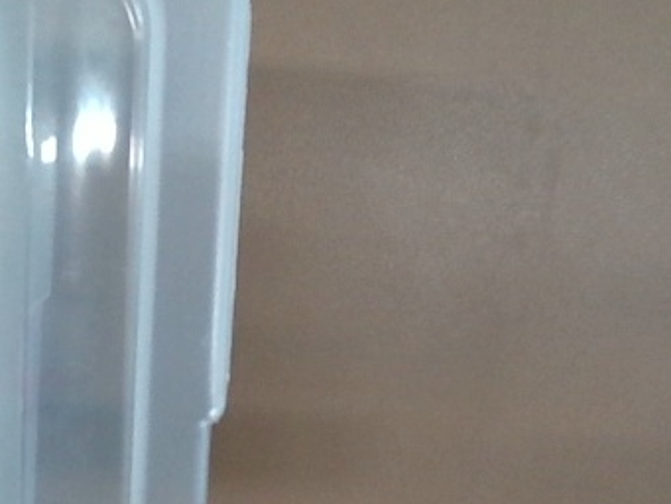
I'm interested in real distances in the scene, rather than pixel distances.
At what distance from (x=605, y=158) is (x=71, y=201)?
0.215m

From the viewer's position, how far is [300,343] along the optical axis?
0.318m

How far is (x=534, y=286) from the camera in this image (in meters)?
0.326

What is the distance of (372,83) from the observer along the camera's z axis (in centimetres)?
31.4

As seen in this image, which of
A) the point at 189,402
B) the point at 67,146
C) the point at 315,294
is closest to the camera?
the point at 189,402

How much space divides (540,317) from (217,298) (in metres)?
0.182

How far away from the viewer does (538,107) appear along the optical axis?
321mm

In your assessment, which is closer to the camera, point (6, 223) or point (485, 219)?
point (6, 223)

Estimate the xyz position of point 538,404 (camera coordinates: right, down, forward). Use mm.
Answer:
(88, 67, 329)

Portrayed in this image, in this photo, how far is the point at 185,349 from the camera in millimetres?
189

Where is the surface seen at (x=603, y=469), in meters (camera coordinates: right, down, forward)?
(0.120, 0.097, 0.334)

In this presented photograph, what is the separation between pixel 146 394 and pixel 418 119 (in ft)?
0.570

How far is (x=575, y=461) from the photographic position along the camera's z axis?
1.091 ft

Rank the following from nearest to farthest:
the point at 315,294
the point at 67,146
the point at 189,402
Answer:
the point at 189,402
the point at 67,146
the point at 315,294

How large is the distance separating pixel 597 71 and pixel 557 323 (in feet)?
0.344

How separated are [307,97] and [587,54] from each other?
11.5 centimetres

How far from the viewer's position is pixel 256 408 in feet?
1.044

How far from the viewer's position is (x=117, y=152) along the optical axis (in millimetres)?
280

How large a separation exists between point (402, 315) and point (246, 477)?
0.316 feet

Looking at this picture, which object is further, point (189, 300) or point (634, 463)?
point (634, 463)

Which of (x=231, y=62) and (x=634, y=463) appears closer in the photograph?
(x=231, y=62)

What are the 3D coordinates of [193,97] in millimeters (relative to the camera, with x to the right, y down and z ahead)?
(-35, -38, 194)

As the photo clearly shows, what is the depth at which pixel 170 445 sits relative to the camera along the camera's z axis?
0.190 metres
